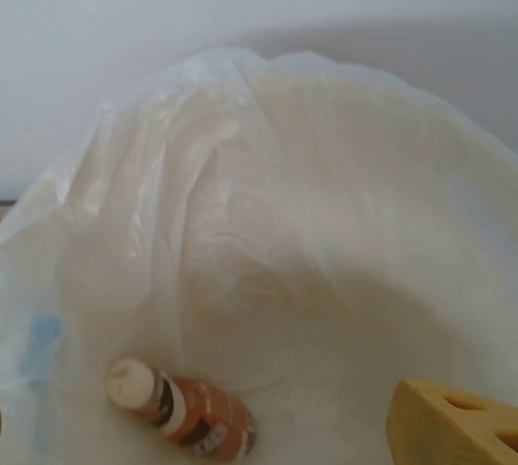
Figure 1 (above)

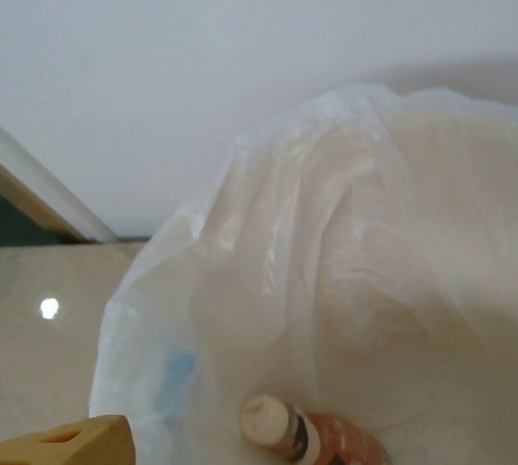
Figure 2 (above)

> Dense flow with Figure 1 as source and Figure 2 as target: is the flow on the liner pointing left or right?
Right.
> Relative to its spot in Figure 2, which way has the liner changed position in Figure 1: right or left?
Left.
